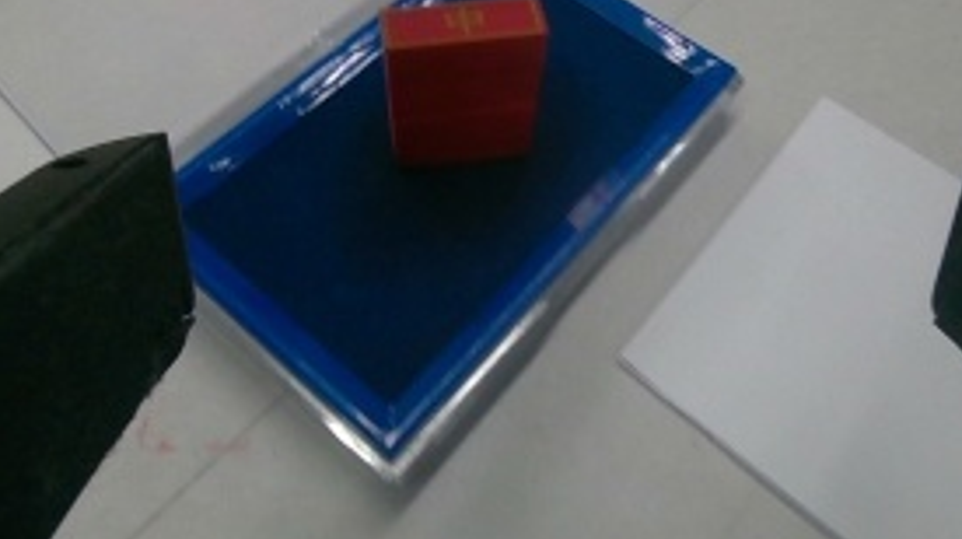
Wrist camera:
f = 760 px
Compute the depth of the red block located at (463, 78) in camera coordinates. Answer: About 159 millimetres
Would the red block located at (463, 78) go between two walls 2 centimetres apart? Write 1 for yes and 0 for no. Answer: 0
